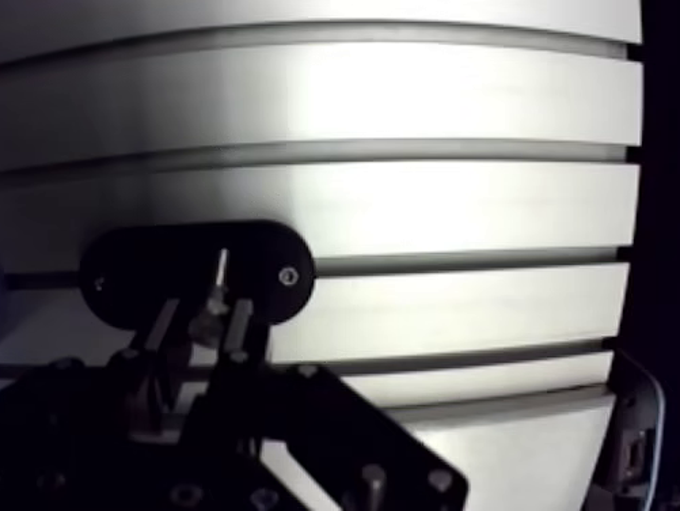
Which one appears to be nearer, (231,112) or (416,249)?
(231,112)

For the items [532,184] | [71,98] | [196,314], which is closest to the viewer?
[196,314]

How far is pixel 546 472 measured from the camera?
25.6 centimetres

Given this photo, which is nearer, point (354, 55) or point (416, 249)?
point (354, 55)

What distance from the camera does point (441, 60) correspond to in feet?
0.668

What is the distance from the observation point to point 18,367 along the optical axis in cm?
23.1

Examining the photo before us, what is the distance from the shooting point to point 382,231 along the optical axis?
222 millimetres

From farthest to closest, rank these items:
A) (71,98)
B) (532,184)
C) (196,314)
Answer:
(532,184)
(71,98)
(196,314)

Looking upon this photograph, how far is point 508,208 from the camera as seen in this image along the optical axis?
224mm

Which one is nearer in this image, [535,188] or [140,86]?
[140,86]

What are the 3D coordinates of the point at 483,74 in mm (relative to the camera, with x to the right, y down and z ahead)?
(62, -77, 206)

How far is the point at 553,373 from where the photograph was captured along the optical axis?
252 millimetres

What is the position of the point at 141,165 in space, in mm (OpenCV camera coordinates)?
(-85, -40, 212)

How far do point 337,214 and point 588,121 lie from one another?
4.90 inches

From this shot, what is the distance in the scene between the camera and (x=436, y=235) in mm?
225

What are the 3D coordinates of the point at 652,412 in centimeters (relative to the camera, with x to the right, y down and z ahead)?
(18.2, 8.8, 25.2)

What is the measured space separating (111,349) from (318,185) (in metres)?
0.124

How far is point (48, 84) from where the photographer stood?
19.1 cm

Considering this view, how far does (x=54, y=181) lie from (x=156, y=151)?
0.050 meters

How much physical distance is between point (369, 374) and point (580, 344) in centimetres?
11.6

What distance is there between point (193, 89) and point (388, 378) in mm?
158

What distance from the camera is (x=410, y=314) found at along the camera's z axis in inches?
9.26

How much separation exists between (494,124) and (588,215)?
65 millimetres
